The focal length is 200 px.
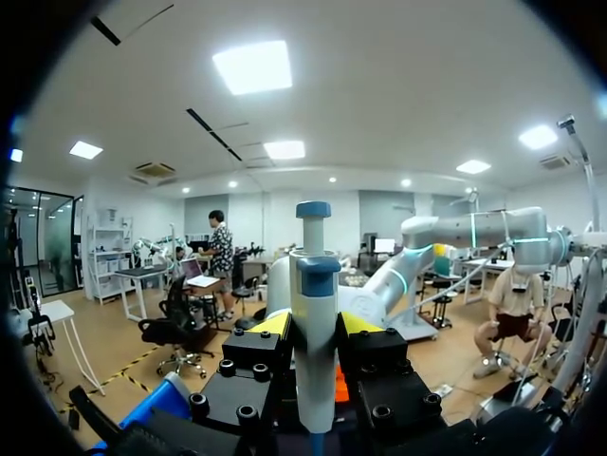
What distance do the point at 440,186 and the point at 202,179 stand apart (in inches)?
228.75

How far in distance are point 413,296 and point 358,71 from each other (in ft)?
8.44

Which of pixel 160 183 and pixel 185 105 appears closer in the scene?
pixel 185 105

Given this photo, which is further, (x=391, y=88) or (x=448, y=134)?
(x=448, y=134)

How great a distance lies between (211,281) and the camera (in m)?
1.97

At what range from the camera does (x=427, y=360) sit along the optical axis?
59.35 inches

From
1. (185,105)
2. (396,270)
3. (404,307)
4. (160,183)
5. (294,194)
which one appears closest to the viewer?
(396,270)

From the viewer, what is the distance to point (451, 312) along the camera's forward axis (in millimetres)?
2589

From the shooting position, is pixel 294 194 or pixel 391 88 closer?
pixel 391 88

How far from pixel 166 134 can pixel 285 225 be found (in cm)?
370.2

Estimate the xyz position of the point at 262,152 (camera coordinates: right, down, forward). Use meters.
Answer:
(-0.846, -1.412, 3.058)

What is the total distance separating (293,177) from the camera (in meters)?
4.23

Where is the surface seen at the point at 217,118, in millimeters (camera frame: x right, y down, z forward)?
(-1123, -1402, 1868)

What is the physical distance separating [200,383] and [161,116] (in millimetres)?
2748

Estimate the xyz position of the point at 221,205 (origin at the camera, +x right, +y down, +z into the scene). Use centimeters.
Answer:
(-261.3, -91.0, 527.1)

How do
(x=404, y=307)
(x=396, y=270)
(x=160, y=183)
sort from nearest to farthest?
(x=396, y=270)
(x=404, y=307)
(x=160, y=183)

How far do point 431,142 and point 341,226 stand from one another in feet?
10.61

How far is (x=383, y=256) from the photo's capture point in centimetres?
512.9

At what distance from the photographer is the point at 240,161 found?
11.034ft

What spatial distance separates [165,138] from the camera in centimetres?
195.6

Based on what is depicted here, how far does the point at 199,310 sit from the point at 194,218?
12.999 ft

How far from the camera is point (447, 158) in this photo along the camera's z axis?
290.0 centimetres

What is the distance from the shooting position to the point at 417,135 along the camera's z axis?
2.33 meters
